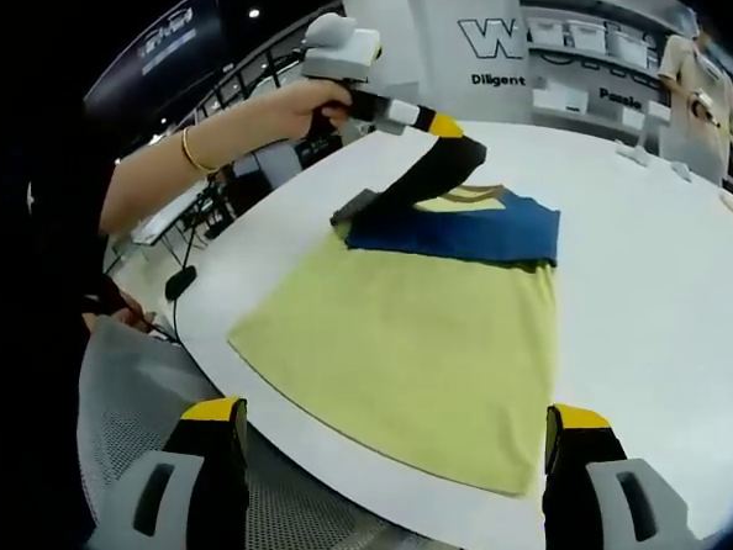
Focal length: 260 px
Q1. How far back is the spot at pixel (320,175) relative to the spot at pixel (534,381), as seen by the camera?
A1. 56.4cm

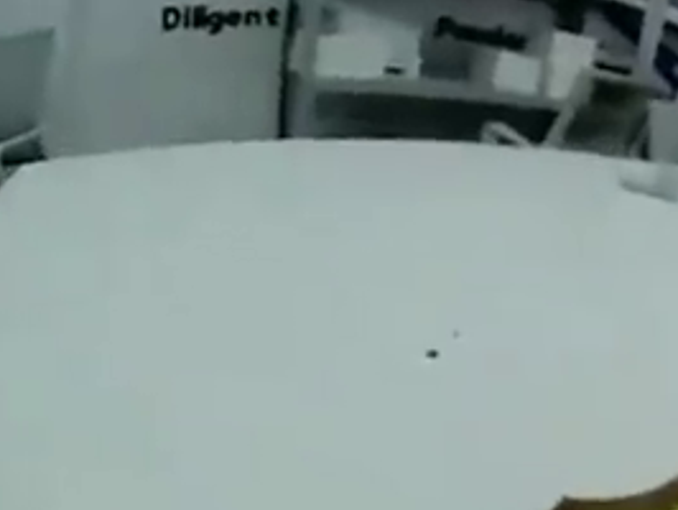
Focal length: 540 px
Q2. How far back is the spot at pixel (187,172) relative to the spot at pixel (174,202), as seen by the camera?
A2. 10.4cm

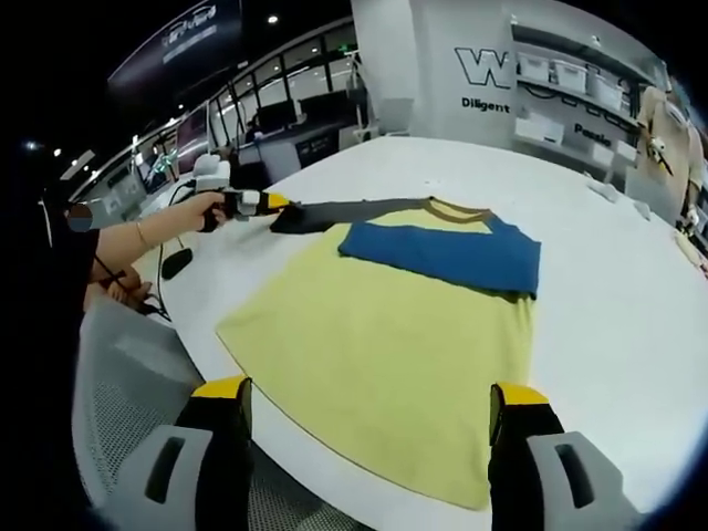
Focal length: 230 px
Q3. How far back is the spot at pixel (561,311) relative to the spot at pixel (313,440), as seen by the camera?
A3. 5.2cm

